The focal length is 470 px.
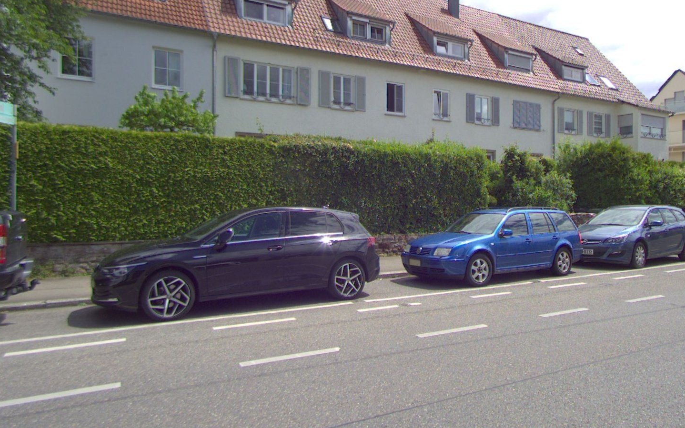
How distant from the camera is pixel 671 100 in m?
40.2

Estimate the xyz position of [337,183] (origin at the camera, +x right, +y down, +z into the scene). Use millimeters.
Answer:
(-115, -751, 11791)

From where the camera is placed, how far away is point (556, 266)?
9.85 meters

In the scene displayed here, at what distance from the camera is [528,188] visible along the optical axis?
56.8 feet

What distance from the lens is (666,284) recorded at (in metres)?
8.05

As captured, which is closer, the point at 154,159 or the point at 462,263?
the point at 462,263

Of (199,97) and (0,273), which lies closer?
(0,273)

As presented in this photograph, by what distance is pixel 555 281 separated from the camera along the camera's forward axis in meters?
8.61

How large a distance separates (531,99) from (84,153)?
24017mm

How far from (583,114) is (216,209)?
26420 mm

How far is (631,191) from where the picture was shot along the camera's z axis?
680 inches

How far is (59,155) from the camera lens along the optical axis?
928 cm

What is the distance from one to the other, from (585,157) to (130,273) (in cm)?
1731

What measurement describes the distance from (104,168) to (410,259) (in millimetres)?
6223

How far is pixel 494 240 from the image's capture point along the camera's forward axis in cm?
884

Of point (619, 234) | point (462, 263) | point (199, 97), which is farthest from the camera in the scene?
point (199, 97)

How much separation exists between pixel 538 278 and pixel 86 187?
351 inches

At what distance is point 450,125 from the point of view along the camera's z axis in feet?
78.7

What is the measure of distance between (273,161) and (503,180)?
10715 mm

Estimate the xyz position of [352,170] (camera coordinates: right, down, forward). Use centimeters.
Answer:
(27, -108, 1194)

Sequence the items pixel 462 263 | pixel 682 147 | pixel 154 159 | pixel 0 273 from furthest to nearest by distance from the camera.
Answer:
pixel 682 147 > pixel 154 159 > pixel 462 263 > pixel 0 273

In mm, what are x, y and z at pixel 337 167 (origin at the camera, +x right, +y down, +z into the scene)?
(-115, -1124, 11817)

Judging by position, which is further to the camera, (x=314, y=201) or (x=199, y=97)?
(x=199, y=97)
